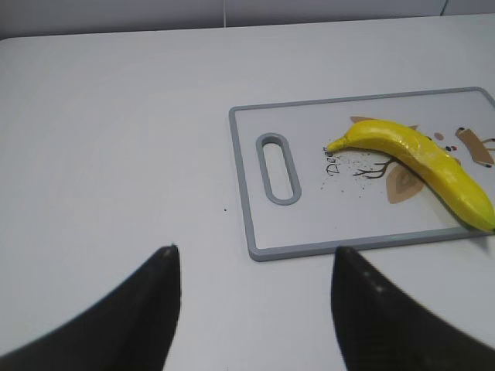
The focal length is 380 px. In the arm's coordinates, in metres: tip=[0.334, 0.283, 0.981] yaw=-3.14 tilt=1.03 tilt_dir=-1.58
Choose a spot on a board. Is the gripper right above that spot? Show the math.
Board: pixel (255, 231)
Going straight down, the gripper lands: below the image
Offset right in the image ≈ 0.007 m
Offset up in the image ≈ 0.146 m
Image right, in the arm's axes = (cos(yaw), sin(yaw)) = (cos(-3.14), sin(-3.14)) = (-1.000, -0.002)
Image up, in the arm's axes = (-sin(yaw), cos(yaw)) = (0.002, -1.000)
Move = offset right × image right + offset up × image up = 0.007 × (-1.000, -0.002) + 0.146 × (0.002, -1.000) = (-0.007, -0.146) m
Goal = tip + move = (0.334, 0.283) + (-0.007, -0.146) = (0.327, 0.137) m
Distance to move = √((-0.007)² + (-0.146)²) = 0.146 m
Lined up (within 0.02 m)? 0.146 ≥ 0.02, so no
